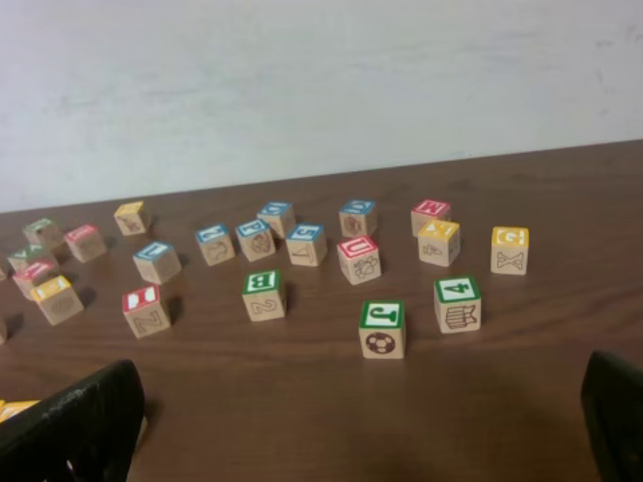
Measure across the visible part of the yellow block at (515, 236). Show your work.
Real size ≈ 2.9 cm
Edge pixels: (493, 236), (528, 236)
Size in pixels = 528 − 493 = 35 px
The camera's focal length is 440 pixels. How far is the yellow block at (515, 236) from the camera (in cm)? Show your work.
Depth = focal length × real size / size in pixels = 440 × 2.9 / 35 = 36.5 cm
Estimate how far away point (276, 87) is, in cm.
56.8
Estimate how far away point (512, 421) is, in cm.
26.3
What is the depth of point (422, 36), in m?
0.533
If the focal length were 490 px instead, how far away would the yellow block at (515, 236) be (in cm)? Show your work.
Depth = focal length × real size / size in pixels = 490 × 2.9 / 35 = 40.6 cm
